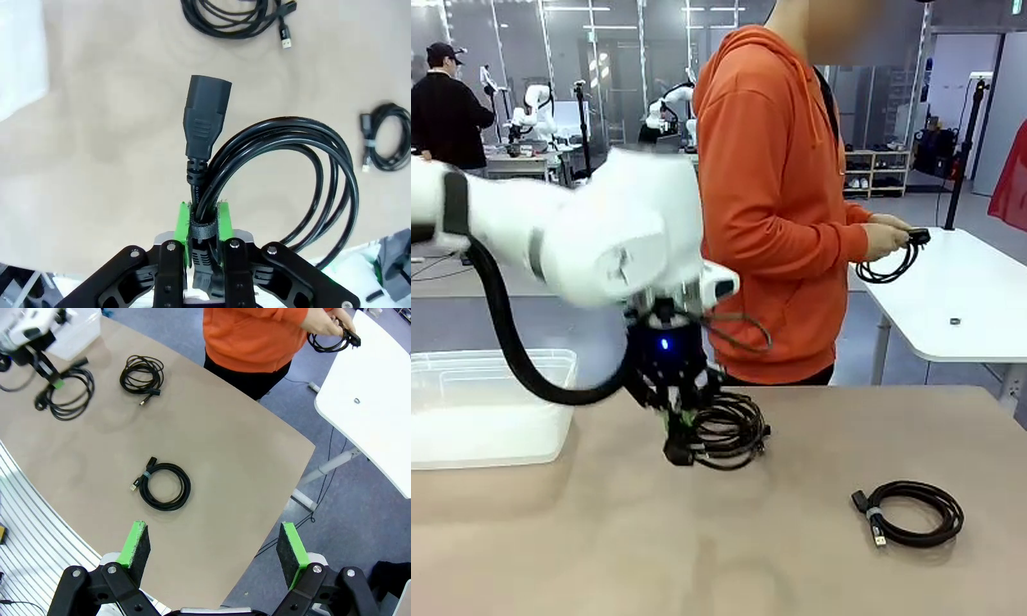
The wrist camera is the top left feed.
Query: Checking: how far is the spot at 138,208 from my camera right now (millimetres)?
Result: 344mm.
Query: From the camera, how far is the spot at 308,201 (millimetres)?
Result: 350mm.
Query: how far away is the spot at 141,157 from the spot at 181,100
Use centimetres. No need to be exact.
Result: 10cm.
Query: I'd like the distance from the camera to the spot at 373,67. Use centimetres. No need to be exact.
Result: 29cm.
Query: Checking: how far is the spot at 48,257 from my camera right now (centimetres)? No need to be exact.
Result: 38cm.
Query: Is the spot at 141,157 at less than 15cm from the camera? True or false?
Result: False.
